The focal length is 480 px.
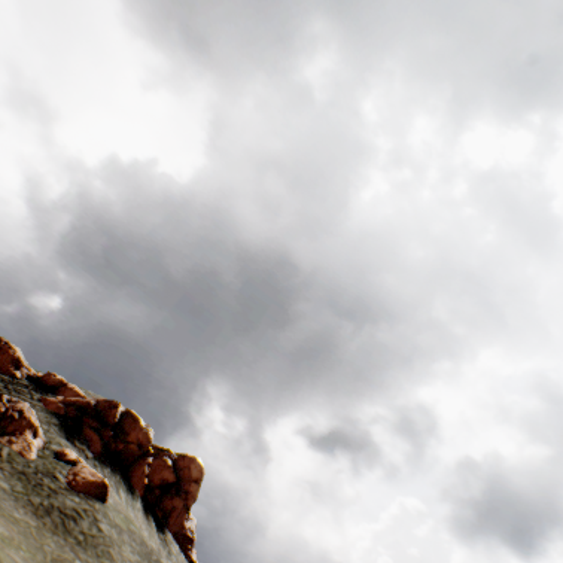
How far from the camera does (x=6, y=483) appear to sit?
96.5ft

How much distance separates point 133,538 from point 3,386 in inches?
707

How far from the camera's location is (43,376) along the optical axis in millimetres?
47923

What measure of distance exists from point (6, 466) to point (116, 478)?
12.1 meters

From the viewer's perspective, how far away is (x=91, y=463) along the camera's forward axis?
1579 inches

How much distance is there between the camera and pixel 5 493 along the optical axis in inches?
1103

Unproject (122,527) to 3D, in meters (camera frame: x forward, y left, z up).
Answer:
(33.30, 9.64, -15.47)

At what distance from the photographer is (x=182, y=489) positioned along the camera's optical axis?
53142 mm

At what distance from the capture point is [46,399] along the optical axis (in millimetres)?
43348

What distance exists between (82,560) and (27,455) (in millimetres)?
9588

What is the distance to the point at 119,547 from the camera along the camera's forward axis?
30.8 m

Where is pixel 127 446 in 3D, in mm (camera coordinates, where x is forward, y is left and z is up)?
(44469, 12698, -13893)

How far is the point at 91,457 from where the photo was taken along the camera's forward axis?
133 feet

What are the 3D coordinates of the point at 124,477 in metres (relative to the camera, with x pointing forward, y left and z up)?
(43.76, 12.66, -16.23)

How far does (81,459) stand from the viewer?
3588cm
